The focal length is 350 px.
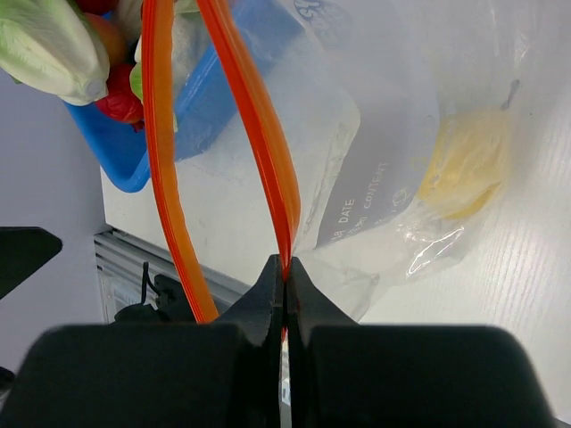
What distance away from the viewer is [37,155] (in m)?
0.61

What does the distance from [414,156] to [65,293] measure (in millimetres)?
731

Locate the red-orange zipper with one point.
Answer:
(268, 152)

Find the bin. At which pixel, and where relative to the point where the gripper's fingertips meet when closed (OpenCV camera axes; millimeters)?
(205,98), offset (-77, -132, 180)

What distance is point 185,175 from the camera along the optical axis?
527mm

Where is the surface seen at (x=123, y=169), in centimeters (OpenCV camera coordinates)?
(-19.4, -5.6, 40.8)

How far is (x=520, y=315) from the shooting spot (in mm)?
316

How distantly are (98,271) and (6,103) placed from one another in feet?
1.19

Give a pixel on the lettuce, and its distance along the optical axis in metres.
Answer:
(49, 45), 0.323 metres

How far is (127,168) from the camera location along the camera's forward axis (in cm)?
41.1

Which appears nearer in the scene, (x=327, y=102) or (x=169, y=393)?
(x=169, y=393)

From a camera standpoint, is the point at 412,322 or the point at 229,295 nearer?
the point at 412,322

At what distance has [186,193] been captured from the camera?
534 mm

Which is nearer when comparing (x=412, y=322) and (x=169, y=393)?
(x=169, y=393)

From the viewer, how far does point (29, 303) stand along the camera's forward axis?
661 mm

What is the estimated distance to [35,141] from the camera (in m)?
0.60

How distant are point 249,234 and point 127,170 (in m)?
0.17

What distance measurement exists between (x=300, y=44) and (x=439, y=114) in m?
0.16

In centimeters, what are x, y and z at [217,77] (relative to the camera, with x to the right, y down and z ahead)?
(-6.3, -12.4, 30.7)

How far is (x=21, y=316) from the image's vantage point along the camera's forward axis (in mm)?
654
